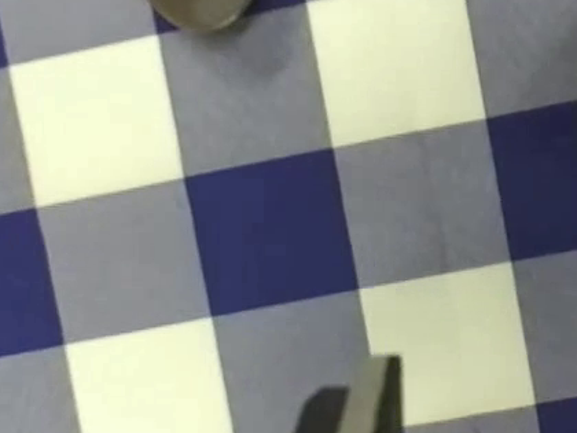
[request] How far back from the spot at pixel (389, 399) is the spot at pixel (247, 415) along the optical axis? In millimetres, please.
[reply] Roughly 162 mm.
[request] Calculate the distance from the spot at pixel (389, 399) to the spot at pixel (565, 314). In millimetres, please.
[reply] I get 150 mm.
[request] What depth does the camera see the spot at pixel (569, 360) at? In millimetres, please.
[reply] 275 mm, roughly.
[request] How distant is the spot at pixel (209, 101) from the spot at pixel (511, 330)? In millimetres, please.
[reply] That's roughly 109 mm.
[request] Report the point-to-point distance between the spot at pixel (569, 360) and the spot at pixel (247, 415). In millimetres, please.
[reply] roughly 95 mm
